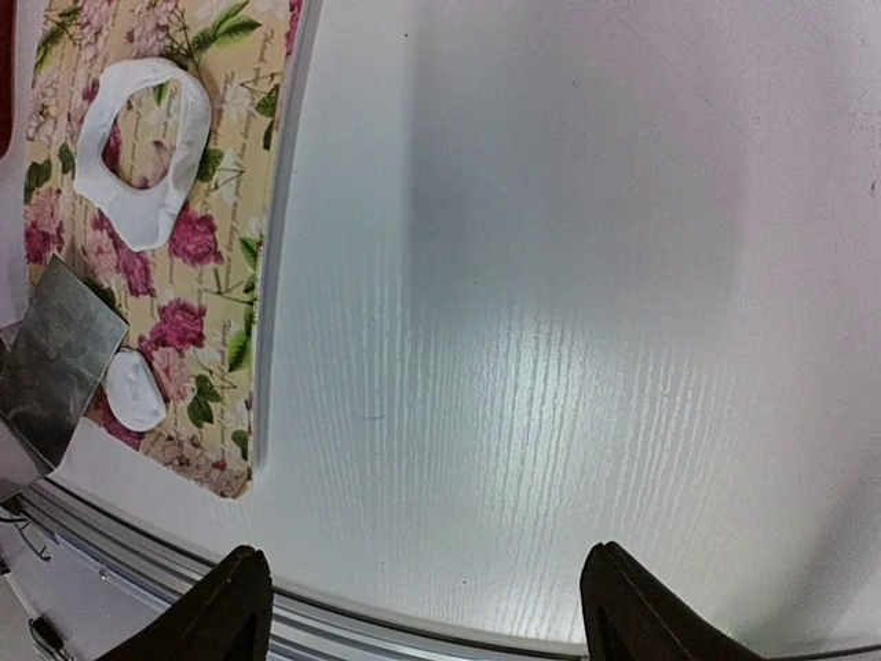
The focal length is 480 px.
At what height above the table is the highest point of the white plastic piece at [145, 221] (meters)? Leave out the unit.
0.017
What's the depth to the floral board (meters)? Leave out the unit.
0.216
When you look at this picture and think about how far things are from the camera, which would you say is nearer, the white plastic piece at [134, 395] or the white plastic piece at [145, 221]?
white plastic piece at [145, 221]
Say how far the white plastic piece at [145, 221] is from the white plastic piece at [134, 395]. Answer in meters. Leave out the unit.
0.108
